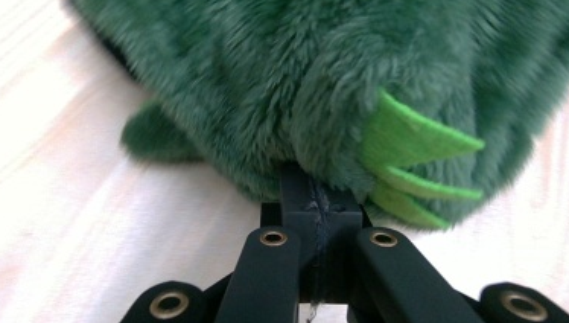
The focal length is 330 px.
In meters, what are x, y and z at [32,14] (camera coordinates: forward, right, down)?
(0.149, -0.116, -0.067)

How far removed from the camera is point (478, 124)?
91mm

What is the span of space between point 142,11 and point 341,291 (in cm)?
9.0

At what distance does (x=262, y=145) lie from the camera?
3.52 inches

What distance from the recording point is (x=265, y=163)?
0.093m

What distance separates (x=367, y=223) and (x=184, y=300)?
0.047 m

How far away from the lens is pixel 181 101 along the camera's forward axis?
0.091 m

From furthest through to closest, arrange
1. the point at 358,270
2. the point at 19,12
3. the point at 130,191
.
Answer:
the point at 19,12 > the point at 130,191 > the point at 358,270

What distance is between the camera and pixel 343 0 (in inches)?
3.04

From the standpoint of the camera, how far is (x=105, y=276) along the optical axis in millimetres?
108

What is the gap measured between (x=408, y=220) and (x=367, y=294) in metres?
0.033

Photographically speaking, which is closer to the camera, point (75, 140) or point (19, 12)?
point (75, 140)

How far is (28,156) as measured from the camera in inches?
4.77

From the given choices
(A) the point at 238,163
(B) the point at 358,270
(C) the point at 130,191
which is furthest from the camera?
(C) the point at 130,191

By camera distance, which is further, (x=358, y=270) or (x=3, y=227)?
(x=3, y=227)

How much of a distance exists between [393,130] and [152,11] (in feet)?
0.231

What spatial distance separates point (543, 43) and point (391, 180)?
6.7 centimetres

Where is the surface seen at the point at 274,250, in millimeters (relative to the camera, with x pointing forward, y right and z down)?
(67, -2, 18)

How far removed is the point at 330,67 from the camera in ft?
0.246

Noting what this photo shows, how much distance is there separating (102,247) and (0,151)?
0.056m

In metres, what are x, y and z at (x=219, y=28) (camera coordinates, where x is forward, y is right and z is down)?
(0.086, -0.017, -0.035)

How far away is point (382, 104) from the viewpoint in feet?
0.240

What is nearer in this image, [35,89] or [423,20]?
[423,20]
